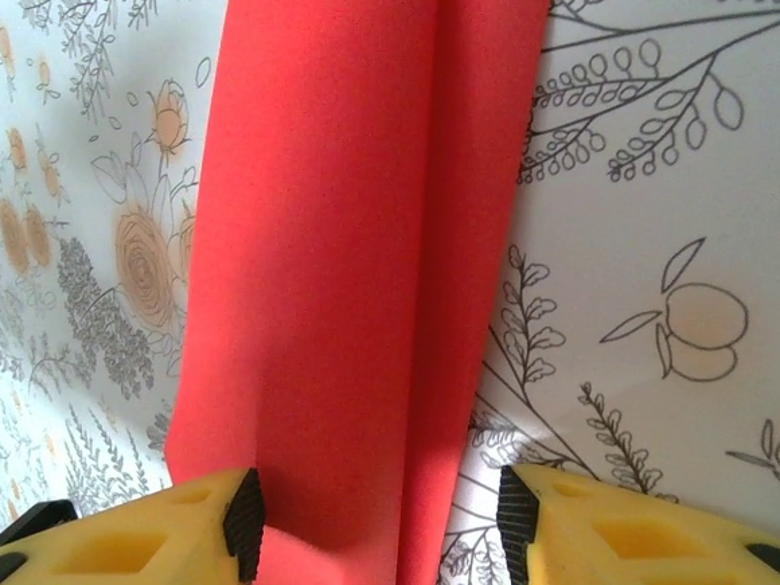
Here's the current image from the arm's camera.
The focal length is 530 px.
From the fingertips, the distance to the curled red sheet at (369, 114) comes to 2.5 in.
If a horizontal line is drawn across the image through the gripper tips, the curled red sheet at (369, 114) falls above it.
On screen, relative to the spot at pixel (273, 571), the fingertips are higher.
